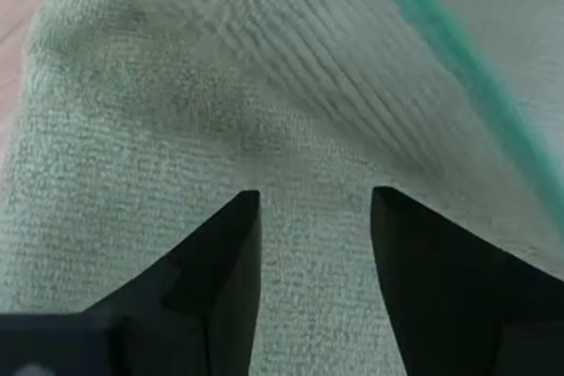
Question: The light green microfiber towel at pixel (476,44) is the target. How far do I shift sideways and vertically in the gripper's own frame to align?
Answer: It's 57 mm right and 23 mm up.

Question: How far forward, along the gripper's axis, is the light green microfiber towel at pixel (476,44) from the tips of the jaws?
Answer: 67 mm.

